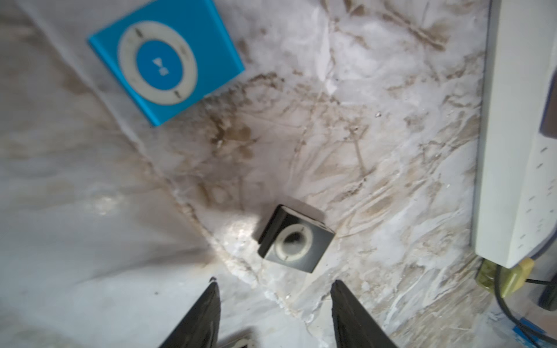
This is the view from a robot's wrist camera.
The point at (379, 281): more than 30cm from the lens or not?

No.

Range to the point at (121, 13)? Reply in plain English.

That's 6.7cm.

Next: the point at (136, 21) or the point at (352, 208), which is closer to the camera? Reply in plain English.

The point at (136, 21) is in front.

